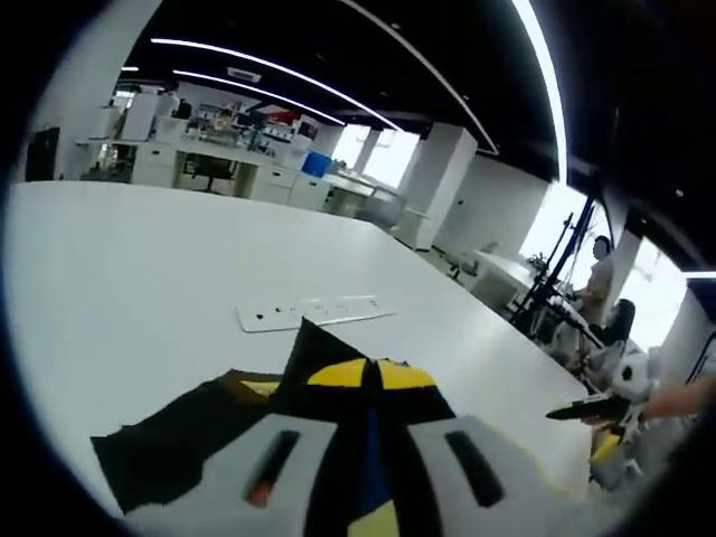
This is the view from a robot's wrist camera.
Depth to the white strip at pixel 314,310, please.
Somewhere near 1.2 feet.

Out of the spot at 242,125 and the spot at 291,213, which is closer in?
That's the spot at 291,213.

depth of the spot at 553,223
I'd say 11.8 feet.

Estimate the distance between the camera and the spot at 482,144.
Its depth is about 14.0 feet.

